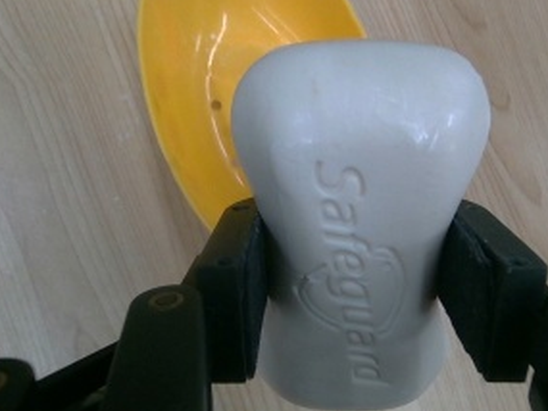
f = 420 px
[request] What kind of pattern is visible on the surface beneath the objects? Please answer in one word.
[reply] Woodgrain
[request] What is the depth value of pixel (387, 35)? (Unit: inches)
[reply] 7.8 inches
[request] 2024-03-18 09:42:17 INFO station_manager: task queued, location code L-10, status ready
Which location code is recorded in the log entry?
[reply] L-10
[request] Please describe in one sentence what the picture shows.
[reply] A black gripper holds a white bar of Safeguard soap above a light wooden surface, with a yellow soap dish partly visible behind it.
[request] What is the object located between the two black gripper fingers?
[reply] A bar of soap
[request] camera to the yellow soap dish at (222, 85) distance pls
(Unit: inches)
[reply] 7.2 inches
